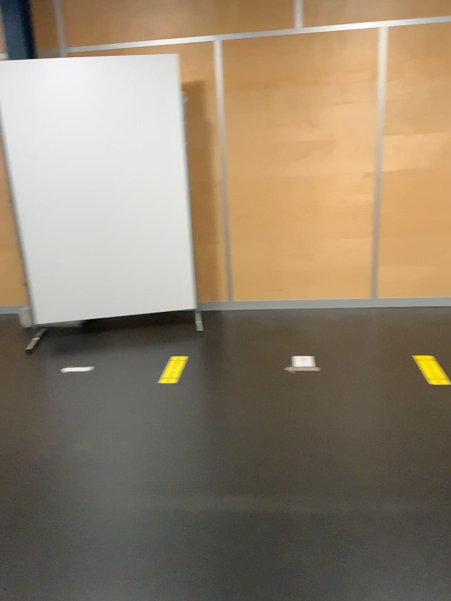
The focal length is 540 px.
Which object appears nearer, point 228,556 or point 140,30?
point 228,556

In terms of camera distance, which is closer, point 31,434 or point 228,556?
point 228,556

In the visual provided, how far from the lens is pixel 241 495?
221 cm

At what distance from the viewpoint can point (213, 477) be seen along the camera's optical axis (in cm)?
233

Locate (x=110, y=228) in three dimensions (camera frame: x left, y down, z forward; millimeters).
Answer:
(835, -525, 3876)

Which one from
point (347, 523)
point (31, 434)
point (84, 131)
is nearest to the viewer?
point (347, 523)

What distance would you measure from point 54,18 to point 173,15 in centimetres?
88

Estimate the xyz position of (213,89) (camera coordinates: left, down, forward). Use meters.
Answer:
(0.09, -1.57, 3.99)

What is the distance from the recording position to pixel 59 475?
2.39 m

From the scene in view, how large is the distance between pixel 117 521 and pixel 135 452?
1.53ft

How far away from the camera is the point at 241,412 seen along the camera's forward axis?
287 cm

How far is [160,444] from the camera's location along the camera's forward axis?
2596 mm

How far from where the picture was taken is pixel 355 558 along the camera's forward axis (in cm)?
186

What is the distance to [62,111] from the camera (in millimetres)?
3575

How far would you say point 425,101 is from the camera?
3.87 meters

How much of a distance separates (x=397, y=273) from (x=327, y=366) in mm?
1353

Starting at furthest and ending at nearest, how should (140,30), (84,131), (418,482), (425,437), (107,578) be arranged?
(140,30), (84,131), (425,437), (418,482), (107,578)

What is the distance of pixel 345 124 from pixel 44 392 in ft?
9.18

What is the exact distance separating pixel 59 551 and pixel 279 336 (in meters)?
2.23

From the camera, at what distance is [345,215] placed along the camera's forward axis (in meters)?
4.17

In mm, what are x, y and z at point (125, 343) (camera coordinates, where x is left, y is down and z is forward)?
(721, 314, 3858)

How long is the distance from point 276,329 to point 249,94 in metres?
1.75

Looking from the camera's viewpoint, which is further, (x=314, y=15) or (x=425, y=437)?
(x=314, y=15)
